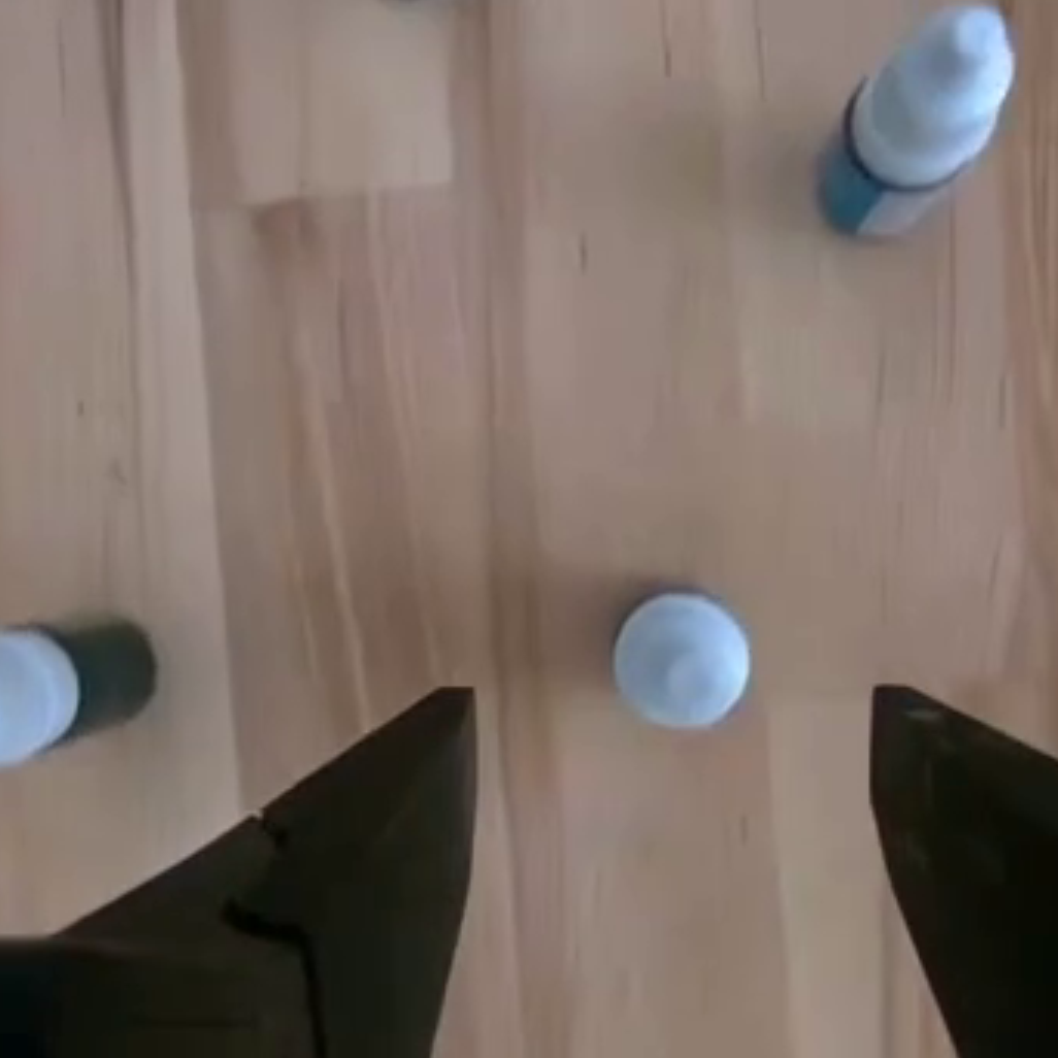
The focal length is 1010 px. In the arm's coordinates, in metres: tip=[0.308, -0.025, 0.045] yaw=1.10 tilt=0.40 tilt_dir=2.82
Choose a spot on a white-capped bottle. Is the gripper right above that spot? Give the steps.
White-capped bottle: pixel (920, 119)
Where the gripper would land: (679, 704)
Gap right in the image: about 0.030 m
Gap up in the image: about 0.074 m
Image right, in the arm's axes = (cos(yaw), sin(yaw)) = (cos(1.10), sin(1.10)) = (0.454, 0.891)
Image up, in the arm's axes = (-sin(yaw), cos(yaw)) = (-0.891, 0.454)
Move = gap right * image right + gap up * image up = 0.030 * (0.454, 0.891) + 0.074 * (-0.891, 0.454) = (-0.052, 0.060) m
Target = tip + move = (0.308, -0.025) + (-0.052, 0.060) = (0.256, 0.035) m
Length of the move = sqrt((-0.052)^2 + 0.060^2) = 0.079 m
Lined up (within 0.02 m)? 0.079 >= 0.02, so no
